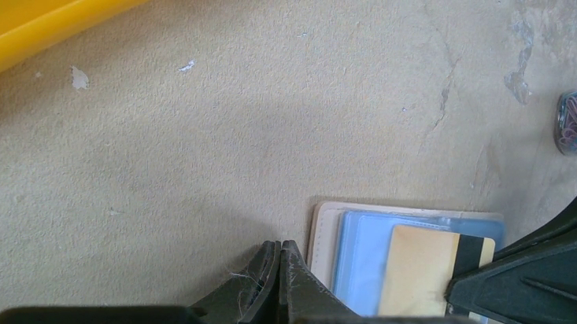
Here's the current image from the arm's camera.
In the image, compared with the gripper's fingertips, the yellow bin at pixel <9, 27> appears higher.
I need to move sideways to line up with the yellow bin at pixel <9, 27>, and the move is 2.3 inches left.
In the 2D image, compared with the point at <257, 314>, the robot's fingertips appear higher.
